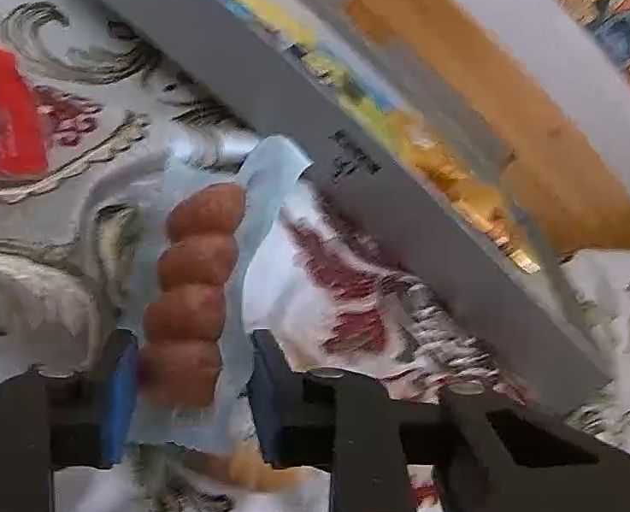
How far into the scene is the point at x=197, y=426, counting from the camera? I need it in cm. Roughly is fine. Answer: 13
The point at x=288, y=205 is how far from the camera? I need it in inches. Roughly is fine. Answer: 10
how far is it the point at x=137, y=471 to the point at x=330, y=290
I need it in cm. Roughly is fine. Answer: 11
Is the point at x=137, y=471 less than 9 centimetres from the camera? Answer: no
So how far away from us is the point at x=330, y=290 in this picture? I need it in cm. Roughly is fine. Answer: 24
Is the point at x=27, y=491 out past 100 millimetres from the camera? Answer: no
